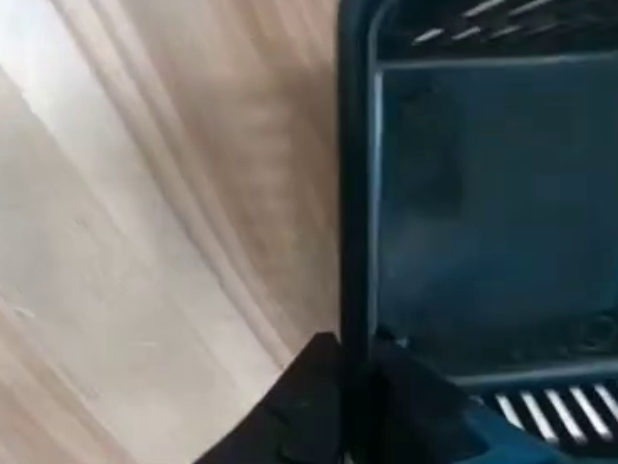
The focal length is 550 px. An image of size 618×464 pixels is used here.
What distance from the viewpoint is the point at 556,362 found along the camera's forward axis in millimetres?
153

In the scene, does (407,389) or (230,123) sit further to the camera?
(230,123)

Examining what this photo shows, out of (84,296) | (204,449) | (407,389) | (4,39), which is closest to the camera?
(407,389)

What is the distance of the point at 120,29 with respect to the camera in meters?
0.114

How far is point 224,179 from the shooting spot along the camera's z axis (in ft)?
0.417

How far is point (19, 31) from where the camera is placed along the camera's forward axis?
0.112 metres

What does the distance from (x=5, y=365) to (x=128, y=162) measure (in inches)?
2.52

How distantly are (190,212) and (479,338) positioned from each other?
3.28 inches

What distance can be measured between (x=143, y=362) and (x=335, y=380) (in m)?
0.077

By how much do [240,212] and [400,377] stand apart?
0.063 metres

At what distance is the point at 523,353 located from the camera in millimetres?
151

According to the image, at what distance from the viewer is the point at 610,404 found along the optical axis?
0.480ft

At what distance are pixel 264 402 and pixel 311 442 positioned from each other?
1.3cm

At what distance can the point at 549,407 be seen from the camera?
5.74 inches

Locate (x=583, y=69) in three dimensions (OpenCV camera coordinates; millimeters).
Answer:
(62, -37, 126)

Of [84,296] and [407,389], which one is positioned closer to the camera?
[407,389]

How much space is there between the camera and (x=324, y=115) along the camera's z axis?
12.5 cm

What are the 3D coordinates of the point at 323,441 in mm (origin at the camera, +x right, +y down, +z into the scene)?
(2, 24, 63)

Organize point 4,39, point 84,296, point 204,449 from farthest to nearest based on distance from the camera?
point 204,449 → point 84,296 → point 4,39

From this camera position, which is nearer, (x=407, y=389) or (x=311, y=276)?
(x=407, y=389)

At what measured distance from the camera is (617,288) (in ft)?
0.483

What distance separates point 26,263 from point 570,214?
0.134m

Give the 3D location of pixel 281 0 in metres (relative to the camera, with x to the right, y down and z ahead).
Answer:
(-0.006, -0.048, 0.116)
